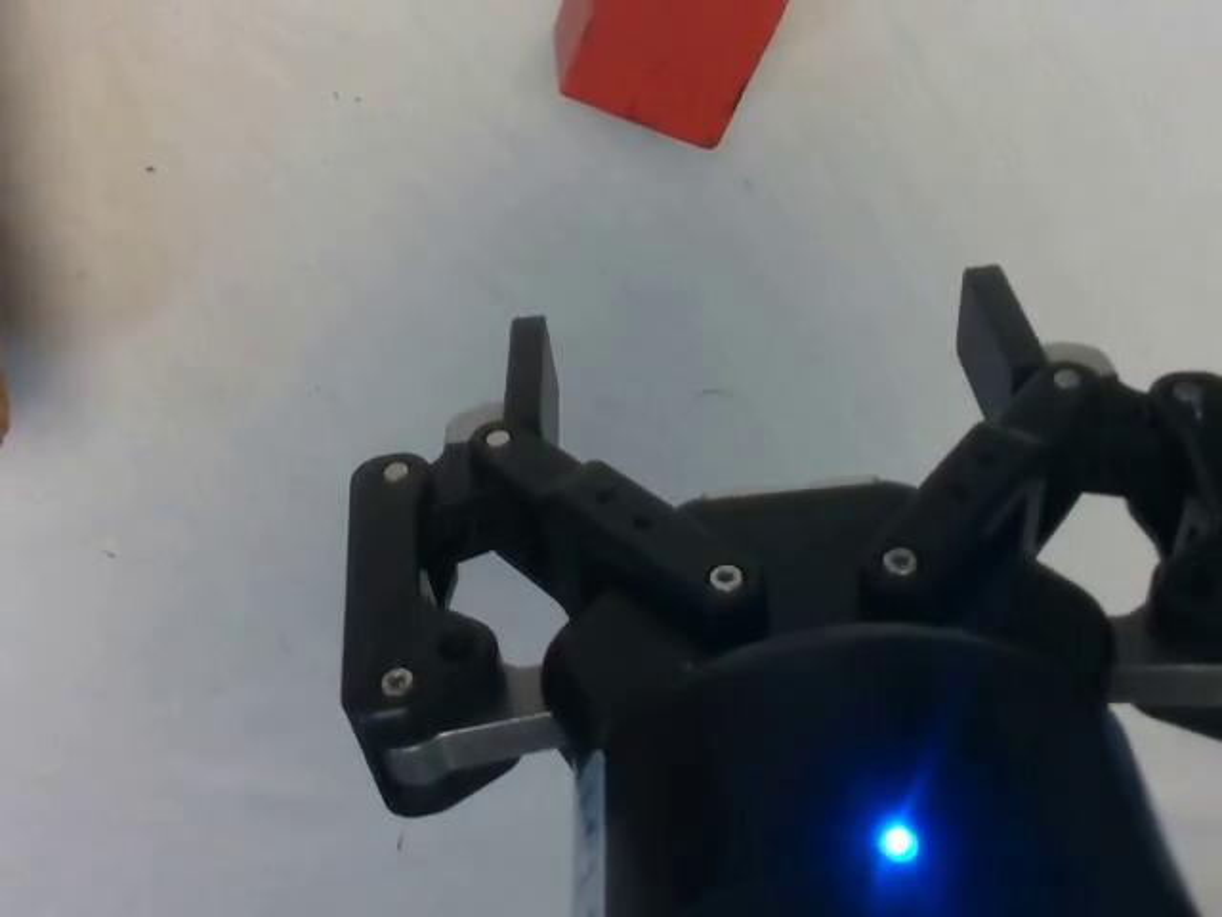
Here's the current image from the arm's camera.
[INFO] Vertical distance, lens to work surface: 0.364 meters
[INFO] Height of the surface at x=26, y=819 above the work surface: 0.000 meters
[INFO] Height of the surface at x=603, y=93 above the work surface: 0.052 meters
